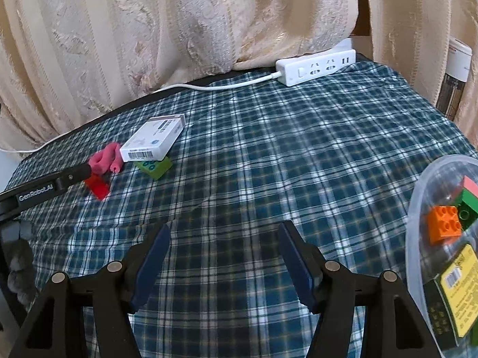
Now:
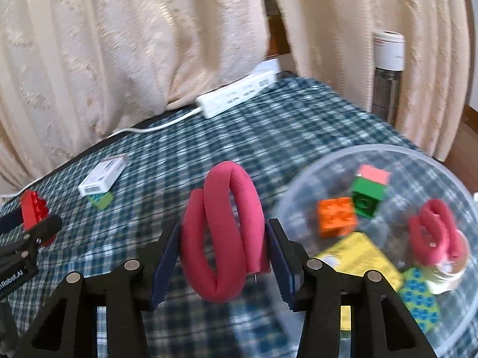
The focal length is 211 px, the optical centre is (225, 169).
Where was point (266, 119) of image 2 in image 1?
[357, 101]
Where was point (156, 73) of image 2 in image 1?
[230, 25]
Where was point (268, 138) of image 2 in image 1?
[366, 123]
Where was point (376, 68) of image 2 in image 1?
[446, 74]
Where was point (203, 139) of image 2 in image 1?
[288, 109]
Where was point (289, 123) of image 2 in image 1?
[381, 110]
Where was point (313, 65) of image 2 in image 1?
[386, 54]
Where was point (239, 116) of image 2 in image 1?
[325, 91]
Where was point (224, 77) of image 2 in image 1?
[312, 45]
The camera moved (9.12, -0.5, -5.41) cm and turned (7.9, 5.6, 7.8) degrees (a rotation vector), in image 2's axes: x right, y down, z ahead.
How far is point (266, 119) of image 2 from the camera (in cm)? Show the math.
Same point in image 1: (357, 101)
Lens distortion: too large to triangulate
Depth by eye: about 35.2 cm
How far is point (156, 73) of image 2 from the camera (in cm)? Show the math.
Same point in image 1: (230, 25)
Lens distortion: too large to triangulate
Depth by eye: about 39.1 cm
